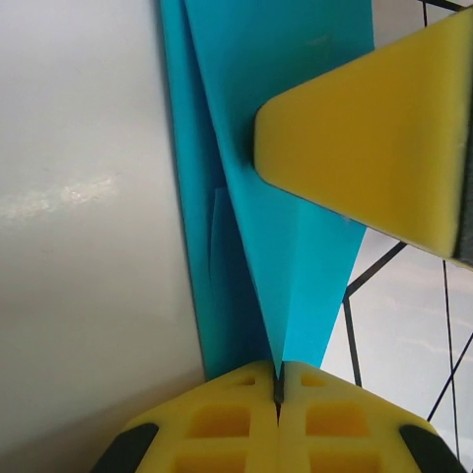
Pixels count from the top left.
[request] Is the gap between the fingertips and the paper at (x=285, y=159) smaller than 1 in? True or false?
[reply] False
